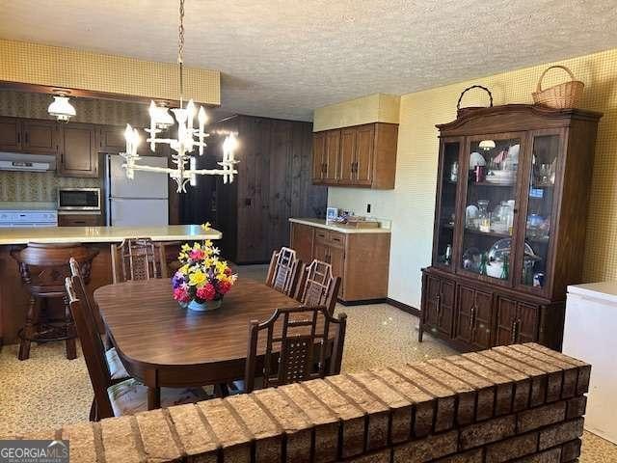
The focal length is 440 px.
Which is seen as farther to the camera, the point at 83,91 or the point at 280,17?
the point at 83,91

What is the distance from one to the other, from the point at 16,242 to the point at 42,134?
3.05 metres

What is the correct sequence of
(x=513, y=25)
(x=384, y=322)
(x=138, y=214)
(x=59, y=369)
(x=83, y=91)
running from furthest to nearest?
(x=138, y=214) → (x=384, y=322) → (x=83, y=91) → (x=59, y=369) → (x=513, y=25)

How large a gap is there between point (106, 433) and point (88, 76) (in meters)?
3.86

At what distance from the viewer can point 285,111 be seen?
6.64 metres

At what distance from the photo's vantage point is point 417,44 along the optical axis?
127 inches

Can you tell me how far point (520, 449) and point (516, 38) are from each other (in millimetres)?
2821

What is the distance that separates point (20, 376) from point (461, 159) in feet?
12.6

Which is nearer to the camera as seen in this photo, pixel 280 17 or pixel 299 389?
pixel 299 389

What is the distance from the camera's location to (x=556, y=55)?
3395 millimetres

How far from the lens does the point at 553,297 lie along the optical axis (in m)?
3.15

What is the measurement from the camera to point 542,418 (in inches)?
43.8

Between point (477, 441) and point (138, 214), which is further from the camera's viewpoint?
point (138, 214)

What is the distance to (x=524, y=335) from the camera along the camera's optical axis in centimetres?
328

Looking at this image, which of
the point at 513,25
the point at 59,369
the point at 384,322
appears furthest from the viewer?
the point at 384,322

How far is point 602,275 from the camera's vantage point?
3.33 m

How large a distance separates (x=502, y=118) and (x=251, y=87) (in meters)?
2.72

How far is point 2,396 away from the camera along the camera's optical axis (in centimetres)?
287

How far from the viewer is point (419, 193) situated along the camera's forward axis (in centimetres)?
494

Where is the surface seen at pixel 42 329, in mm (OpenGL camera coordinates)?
(-2221, -818, -3713)

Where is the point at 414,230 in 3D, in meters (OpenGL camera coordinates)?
(1.19, 0.02, -5.02)

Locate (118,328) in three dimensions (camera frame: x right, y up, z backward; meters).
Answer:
(-0.93, -0.47, -2.17)

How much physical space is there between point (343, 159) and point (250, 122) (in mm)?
2225
